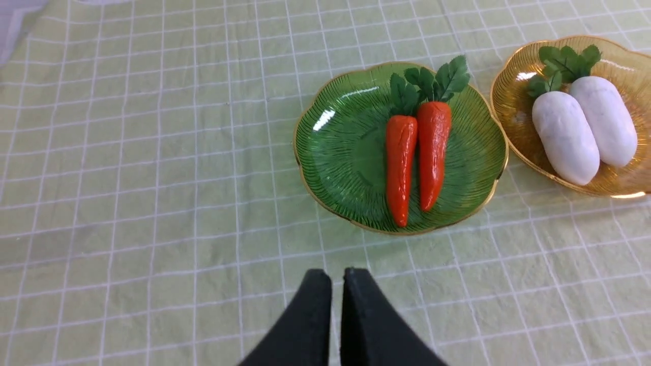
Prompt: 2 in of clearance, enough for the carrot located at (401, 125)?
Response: Yes.

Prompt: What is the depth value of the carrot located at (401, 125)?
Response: 21.4 in.

